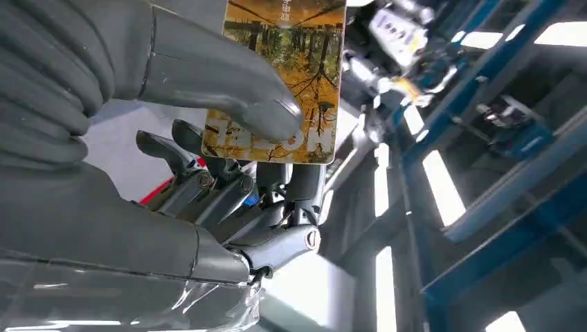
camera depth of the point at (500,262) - 2.13 meters
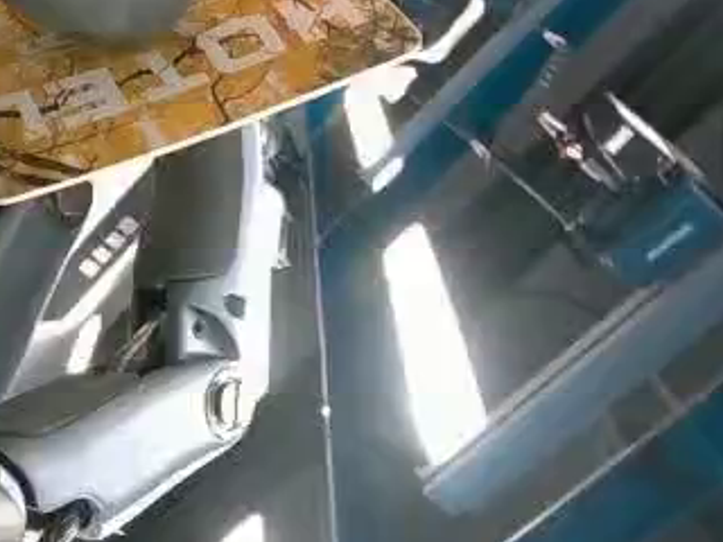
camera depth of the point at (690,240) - 2.43 meters
